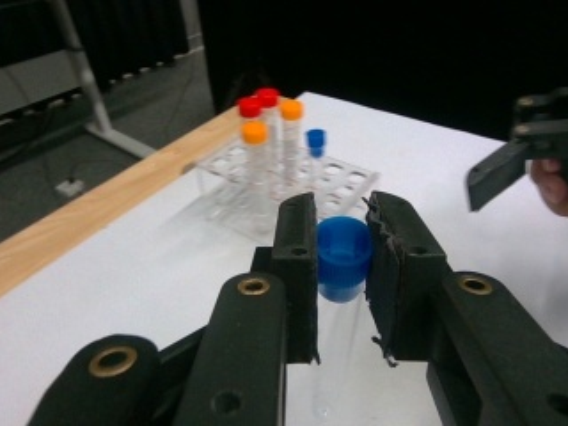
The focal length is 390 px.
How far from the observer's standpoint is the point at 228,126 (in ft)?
2.005

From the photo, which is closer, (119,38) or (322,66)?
(322,66)

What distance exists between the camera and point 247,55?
4.853 ft

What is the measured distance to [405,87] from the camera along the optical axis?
40.11 inches

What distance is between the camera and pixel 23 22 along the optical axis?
1701mm

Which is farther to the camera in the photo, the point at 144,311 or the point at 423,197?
the point at 423,197

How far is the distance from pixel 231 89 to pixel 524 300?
4.718 feet

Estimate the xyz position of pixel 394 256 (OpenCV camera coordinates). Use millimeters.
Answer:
(23, 9, 77)

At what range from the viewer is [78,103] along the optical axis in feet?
6.848

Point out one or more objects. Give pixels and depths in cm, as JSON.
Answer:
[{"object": "blue-capped test tube", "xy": [343, 256], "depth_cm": 9.7}]

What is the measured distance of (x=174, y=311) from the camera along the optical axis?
0.327m

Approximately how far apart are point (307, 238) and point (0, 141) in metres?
2.170

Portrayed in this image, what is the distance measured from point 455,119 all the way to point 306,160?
738mm

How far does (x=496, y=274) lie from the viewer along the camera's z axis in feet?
1.120

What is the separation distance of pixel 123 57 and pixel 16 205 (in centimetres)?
114.8

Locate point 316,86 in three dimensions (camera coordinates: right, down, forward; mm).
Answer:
(113, -428, 1295)

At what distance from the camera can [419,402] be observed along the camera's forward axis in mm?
260

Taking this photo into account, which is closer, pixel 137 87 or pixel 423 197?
pixel 423 197
